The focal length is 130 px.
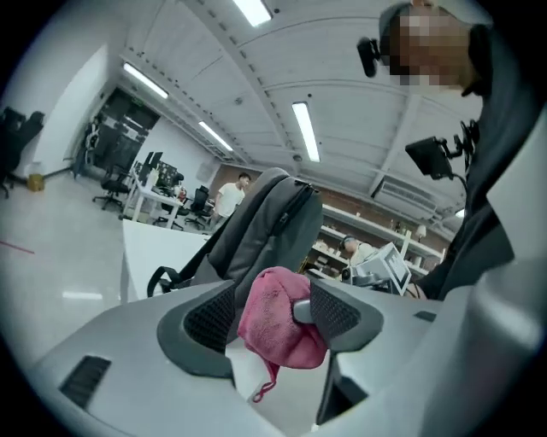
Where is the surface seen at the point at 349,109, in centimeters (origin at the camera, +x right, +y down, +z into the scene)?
(106.7, -157.6, 137.4)

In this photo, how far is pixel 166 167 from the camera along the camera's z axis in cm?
135.5

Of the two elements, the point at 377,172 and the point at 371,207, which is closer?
the point at 377,172

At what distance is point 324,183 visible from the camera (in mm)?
3450

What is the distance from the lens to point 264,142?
3.273m

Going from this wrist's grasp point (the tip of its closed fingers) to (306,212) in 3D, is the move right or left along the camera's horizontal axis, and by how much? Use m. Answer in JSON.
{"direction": "right", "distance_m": 0.055}

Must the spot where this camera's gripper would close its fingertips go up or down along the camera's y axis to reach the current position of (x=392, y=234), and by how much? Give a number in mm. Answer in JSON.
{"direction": "down", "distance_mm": 259}

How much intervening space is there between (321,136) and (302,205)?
2.643 m

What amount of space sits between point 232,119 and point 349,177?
3304 mm

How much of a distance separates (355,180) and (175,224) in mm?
4551

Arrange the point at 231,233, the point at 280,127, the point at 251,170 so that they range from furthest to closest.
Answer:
the point at 251,170
the point at 280,127
the point at 231,233

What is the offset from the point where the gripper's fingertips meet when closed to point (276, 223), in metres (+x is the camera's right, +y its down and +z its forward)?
(-0.005, -0.046, 0.122)

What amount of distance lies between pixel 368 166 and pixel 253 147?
3.171 metres

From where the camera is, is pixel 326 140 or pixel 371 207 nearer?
pixel 326 140

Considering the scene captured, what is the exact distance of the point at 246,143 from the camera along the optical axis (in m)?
3.667

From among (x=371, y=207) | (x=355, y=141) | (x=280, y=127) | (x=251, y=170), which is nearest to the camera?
(x=355, y=141)

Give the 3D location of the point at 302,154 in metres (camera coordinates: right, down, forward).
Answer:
(0.673, -1.607, 2.961)

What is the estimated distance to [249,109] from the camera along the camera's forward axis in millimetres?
2183

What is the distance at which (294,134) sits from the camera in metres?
2.477

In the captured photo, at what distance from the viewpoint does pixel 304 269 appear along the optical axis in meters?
2.630

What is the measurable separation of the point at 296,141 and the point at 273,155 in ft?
3.977

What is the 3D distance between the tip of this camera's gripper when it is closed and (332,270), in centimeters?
297.9

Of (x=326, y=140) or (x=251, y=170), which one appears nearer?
(x=326, y=140)

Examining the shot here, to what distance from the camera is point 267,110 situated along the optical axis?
73.34 inches

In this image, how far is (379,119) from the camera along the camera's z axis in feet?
4.071

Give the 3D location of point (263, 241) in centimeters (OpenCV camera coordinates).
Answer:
(-2.1, 4.1, 23.8)

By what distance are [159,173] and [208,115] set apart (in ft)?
8.648
